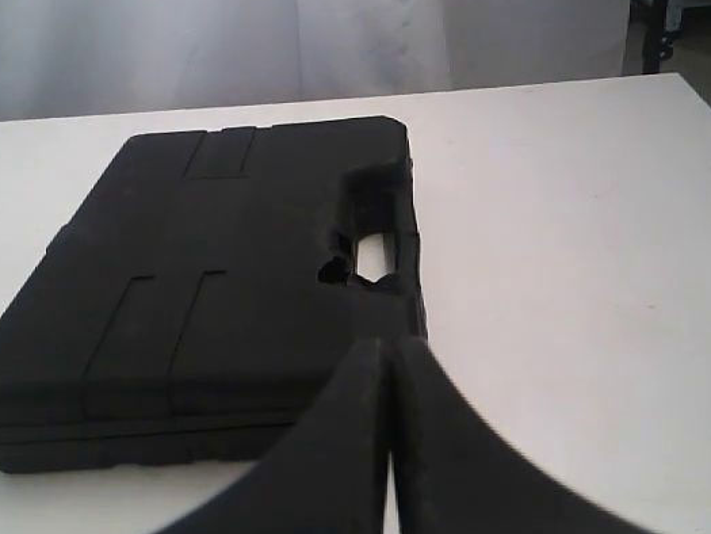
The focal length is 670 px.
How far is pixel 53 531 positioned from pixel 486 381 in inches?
8.62

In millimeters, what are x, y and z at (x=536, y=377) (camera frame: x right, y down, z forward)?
(97, 59, 357)

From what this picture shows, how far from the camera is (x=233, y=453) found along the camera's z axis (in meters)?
0.32

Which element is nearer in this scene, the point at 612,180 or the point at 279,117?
the point at 612,180

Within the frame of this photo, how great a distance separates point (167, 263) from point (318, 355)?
0.387ft

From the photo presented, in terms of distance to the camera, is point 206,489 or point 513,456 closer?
point 513,456

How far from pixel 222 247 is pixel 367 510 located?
0.32 metres

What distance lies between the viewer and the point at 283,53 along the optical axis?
0.79 meters

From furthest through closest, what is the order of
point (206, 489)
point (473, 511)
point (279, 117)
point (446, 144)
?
point (279, 117) > point (446, 144) > point (206, 489) > point (473, 511)

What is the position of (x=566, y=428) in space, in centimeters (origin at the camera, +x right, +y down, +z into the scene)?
(10.3, 7.9, 32.8)

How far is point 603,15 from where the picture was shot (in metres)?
0.79

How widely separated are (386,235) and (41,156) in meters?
0.36

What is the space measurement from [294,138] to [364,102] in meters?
0.20

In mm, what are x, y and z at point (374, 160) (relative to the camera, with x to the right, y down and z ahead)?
(13, -72, 450)

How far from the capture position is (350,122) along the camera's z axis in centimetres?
49.9

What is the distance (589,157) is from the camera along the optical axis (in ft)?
1.76

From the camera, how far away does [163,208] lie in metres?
0.42

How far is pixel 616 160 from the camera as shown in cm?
52.8

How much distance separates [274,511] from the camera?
6.5 cm

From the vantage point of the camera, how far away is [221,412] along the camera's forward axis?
0.31m

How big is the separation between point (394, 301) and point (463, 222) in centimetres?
16.8

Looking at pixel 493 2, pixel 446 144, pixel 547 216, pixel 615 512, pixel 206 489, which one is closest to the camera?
pixel 615 512

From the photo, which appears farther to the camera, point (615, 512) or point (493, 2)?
point (493, 2)
